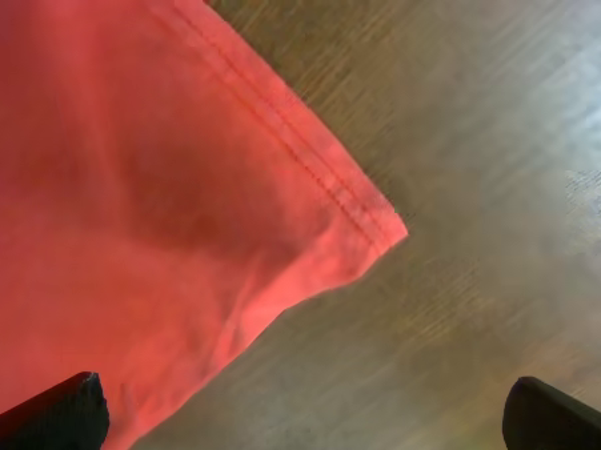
pre-approach fingertip alignment for the red fabric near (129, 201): left 7 cm; up 1 cm
fingertip advance needed to reach the red fabric: 9 cm
